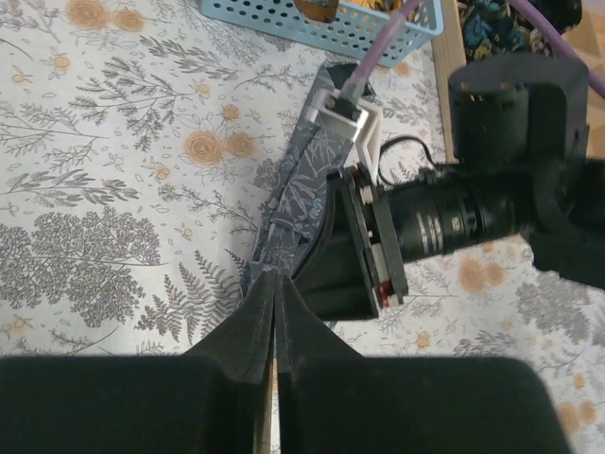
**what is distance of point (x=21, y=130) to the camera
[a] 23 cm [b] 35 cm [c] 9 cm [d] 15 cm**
b

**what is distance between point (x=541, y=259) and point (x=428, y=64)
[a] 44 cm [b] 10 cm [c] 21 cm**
a

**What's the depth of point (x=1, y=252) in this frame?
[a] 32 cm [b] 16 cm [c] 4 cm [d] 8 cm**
a

